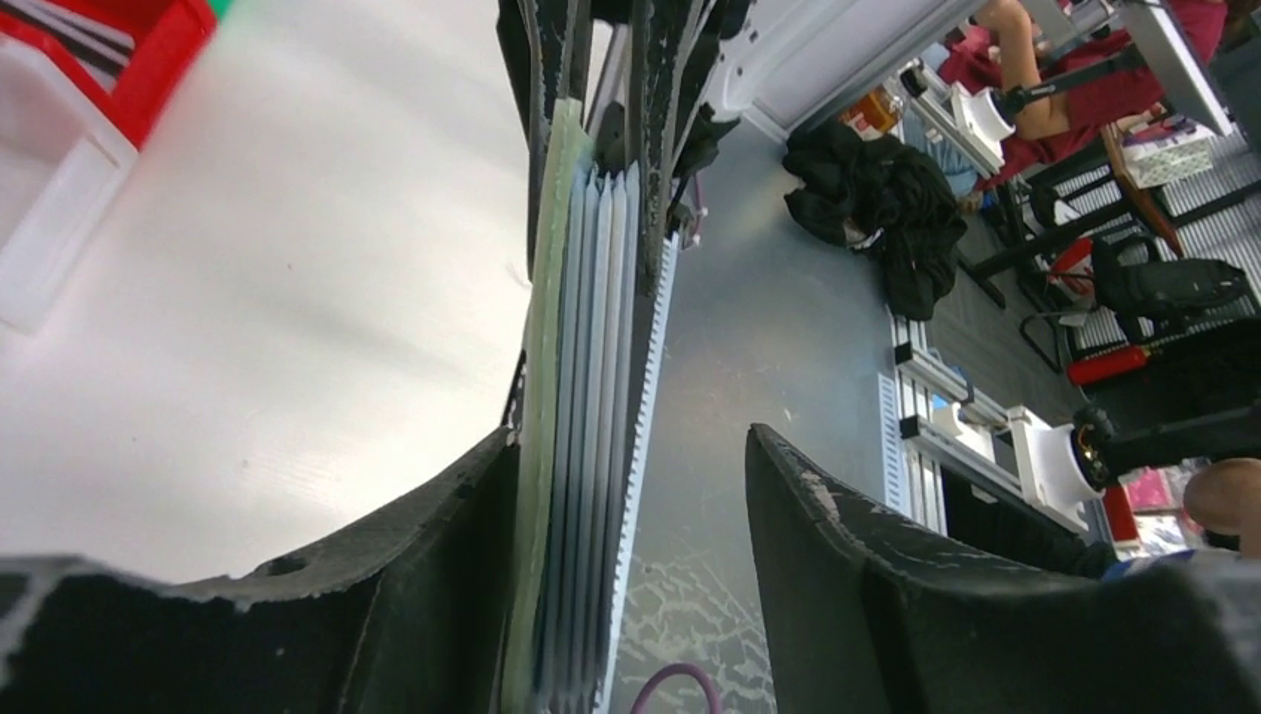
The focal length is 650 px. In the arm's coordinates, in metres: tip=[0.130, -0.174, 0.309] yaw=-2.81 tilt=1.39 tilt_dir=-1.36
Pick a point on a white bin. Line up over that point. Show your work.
White bin: at (67, 156)
Where the gripper would land: (343, 585)
Error right in the picture ≈ -0.185 m
Error up in the picture ≈ 0.195 m
Picture right, in the arm's axes = (cos(yaw), sin(yaw)) = (cos(-2.81), sin(-2.81)) = (-0.946, -0.326)
Picture up, in the arm's axes = (-sin(yaw), cos(yaw)) = (0.326, -0.946)
Move = error right * picture right + error up * picture up = -0.185 * (-0.946, -0.326) + 0.195 * (0.326, -0.946) = (0.239, -0.124) m
New position = tip + move = (0.130, -0.174) + (0.239, -0.124) = (0.369, -0.298) m
Distance to move = sqrt(0.239^2 + (-0.124)^2) = 0.269 m
Lined up before moving (within 0.02 m)? 0.269 >= 0.02, so no
